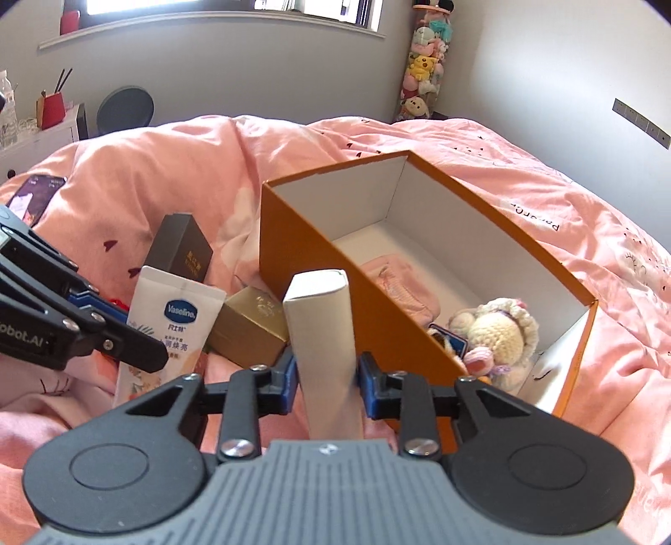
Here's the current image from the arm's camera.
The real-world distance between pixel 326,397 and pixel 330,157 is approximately 44 cm.
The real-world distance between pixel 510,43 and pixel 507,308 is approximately 217 cm.
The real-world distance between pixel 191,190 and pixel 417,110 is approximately 209 cm.
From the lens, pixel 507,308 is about 24 cm away.
